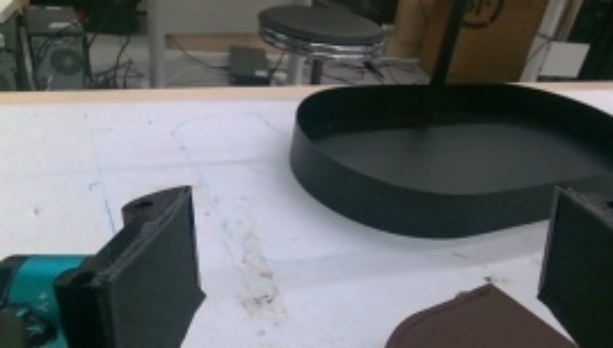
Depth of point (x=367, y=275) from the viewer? 242 millimetres
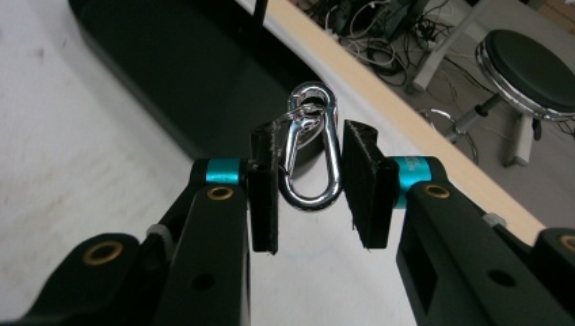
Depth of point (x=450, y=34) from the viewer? 1486 millimetres
